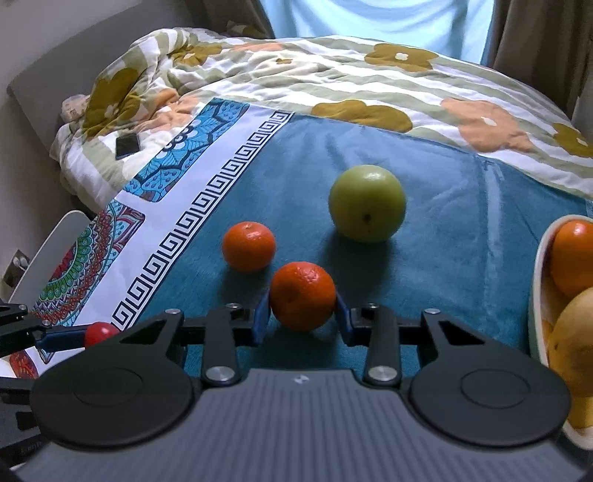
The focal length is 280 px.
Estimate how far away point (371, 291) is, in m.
0.176
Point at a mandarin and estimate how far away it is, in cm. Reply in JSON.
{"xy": [302, 293], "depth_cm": 12.3}
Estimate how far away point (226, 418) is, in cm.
4.2
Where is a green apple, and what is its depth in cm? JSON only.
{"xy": [367, 203], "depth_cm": 17.1}
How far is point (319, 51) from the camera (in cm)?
92.6
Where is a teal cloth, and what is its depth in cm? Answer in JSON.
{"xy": [463, 241], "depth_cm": 19.1}
